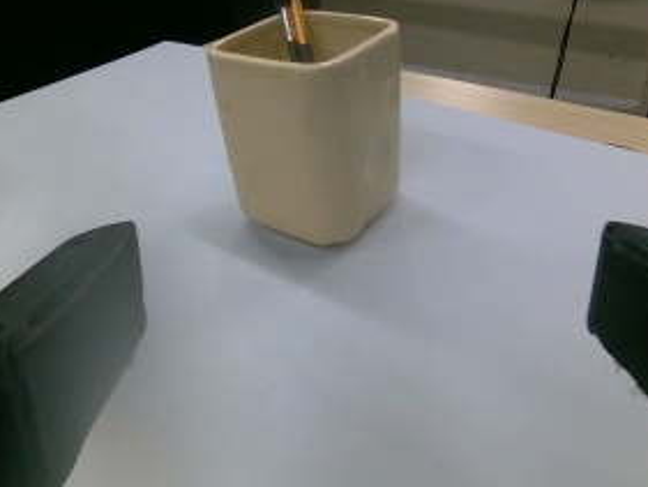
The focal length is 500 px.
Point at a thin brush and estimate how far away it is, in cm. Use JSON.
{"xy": [294, 5], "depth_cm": 29.4}
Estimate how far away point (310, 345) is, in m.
0.236
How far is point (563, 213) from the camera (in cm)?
29.8
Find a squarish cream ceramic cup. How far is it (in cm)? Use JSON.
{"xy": [310, 125], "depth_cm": 23.7}
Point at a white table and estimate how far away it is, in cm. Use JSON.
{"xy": [480, 338], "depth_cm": 23.0}
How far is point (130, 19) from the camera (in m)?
0.941
